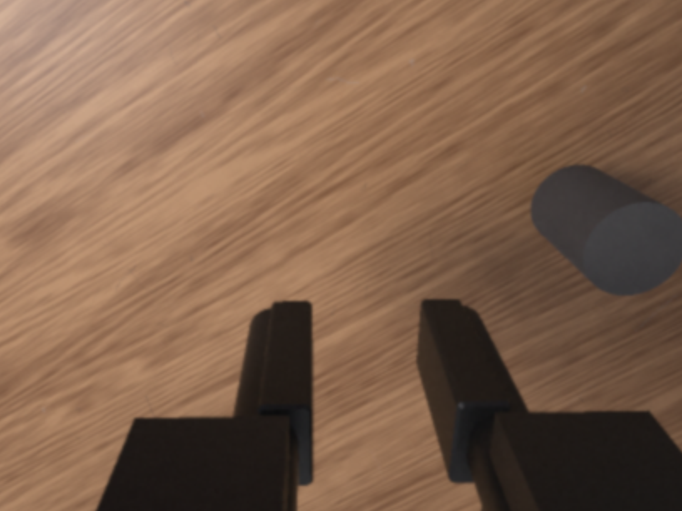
**Distance from the end of the fingers to the cylinder, please.**
6.8 cm

